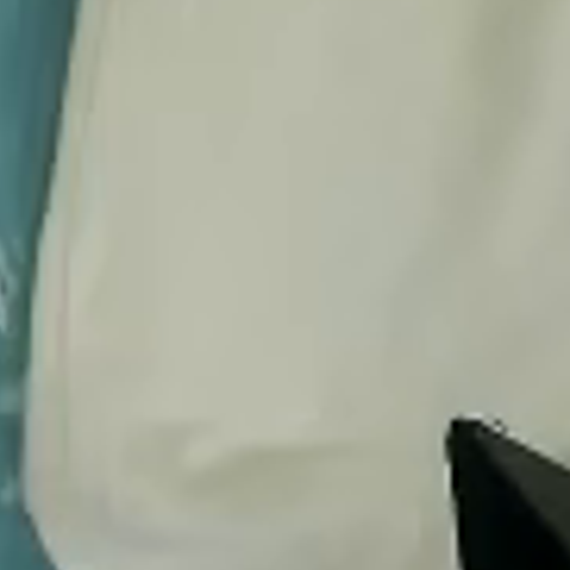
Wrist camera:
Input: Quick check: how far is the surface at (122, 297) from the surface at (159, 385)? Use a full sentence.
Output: The segment joining the surface at (122, 297) and the surface at (159, 385) has a length of 0.032 metres.
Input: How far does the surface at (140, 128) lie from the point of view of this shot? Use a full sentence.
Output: The distance between the camera and the surface at (140, 128) comes out to 0.265 metres.
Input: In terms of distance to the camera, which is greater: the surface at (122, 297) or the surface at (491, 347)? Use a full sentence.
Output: Between the surface at (122, 297) and the surface at (491, 347), the more distant from the lens is the surface at (491, 347).
